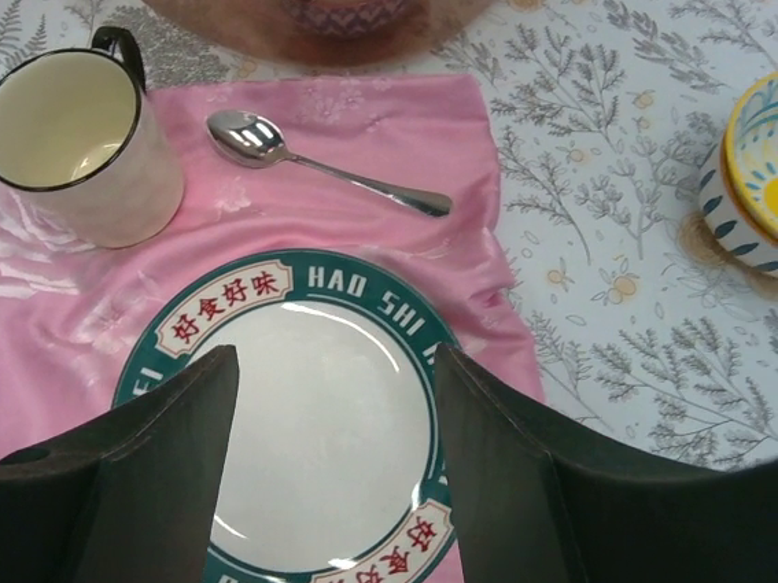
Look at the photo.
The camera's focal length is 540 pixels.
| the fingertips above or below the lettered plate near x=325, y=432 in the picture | above |
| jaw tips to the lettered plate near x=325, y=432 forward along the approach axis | 5.0 cm |
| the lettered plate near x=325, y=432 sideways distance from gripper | left by 0.6 cm |
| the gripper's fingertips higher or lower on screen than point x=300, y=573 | higher |
